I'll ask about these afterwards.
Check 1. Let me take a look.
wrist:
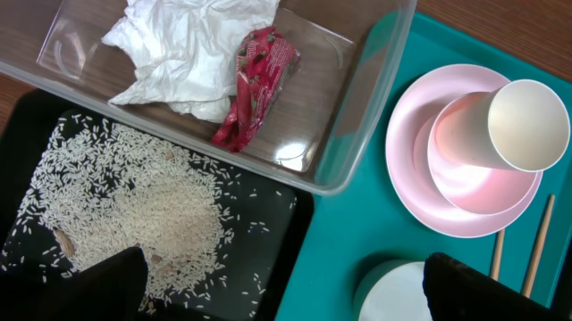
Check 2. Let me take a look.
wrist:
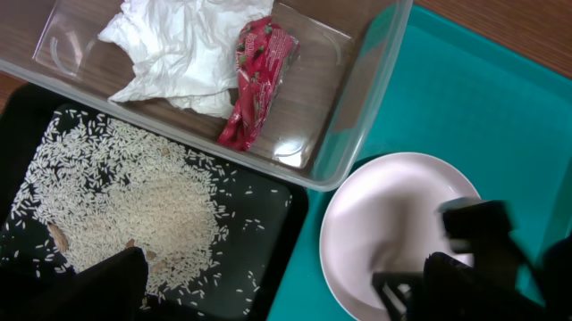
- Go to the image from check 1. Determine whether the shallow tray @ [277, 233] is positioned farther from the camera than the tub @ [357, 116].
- yes
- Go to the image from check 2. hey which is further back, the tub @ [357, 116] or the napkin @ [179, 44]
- the napkin
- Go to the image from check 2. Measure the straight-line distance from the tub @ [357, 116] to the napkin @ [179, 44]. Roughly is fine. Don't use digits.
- seventeen centimetres
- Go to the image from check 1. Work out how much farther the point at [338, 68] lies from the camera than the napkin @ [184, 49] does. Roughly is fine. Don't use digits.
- five centimetres
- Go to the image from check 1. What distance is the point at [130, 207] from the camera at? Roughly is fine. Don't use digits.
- twenty-eight centimetres
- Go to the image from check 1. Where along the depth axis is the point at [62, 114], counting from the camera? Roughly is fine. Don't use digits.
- twenty-eight centimetres
